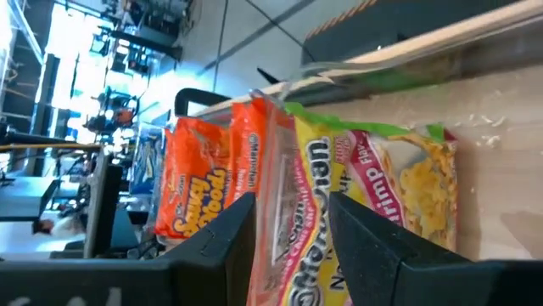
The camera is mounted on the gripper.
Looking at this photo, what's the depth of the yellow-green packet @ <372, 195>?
approximately 5.8 inches
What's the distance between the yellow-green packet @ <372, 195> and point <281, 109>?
approximately 3.1 inches
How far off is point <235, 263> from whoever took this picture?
approximately 2.7 inches
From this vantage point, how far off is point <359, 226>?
approximately 3.1 inches
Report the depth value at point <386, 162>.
approximately 6.0 inches
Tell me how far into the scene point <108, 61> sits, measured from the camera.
approximately 142.6 inches
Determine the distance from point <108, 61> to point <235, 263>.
approximately 170.6 inches
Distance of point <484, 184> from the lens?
approximately 6.6 inches
